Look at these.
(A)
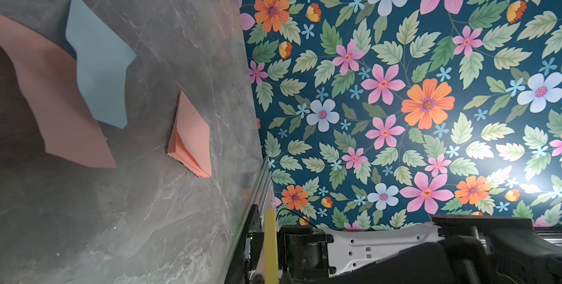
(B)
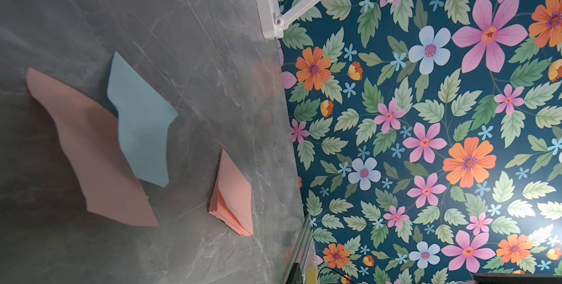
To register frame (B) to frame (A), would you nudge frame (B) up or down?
up
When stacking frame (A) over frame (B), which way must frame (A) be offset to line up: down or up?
down
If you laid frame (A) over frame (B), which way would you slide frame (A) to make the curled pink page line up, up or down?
down
